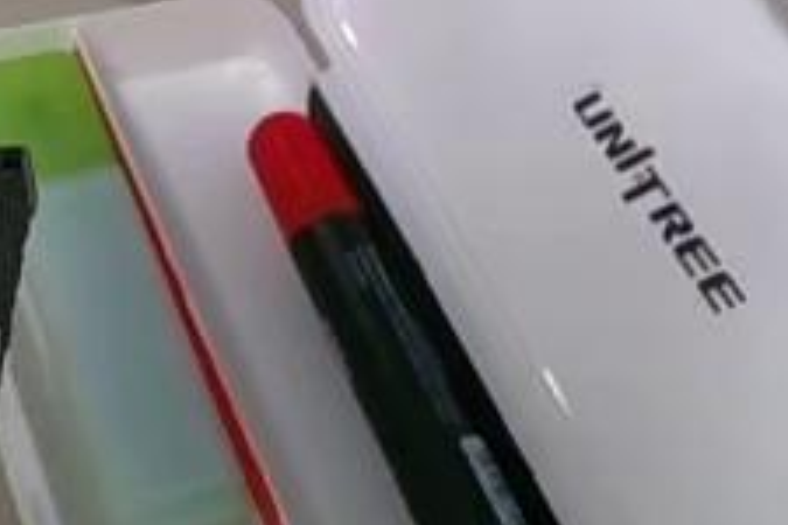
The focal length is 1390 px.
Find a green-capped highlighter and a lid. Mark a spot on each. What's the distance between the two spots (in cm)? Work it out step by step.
Green-capped highlighter: pixel (169, 484), depth: about 24.9 cm
Lid: pixel (712, 274), depth: about 25.4 cm
Gap across the image: about 10.5 cm
Depth gap = 25.4 - 24.9 = 0.5 cm
Total distance = sqrt(gap across the image^2 + depth gap^2) = sqrt(10.5^2 + 0.5^2) = 10.5 cm
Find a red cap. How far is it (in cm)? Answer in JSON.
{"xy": [299, 180], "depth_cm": 28.7}
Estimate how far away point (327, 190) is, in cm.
28.6
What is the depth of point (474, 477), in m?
0.246
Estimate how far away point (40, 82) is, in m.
0.305
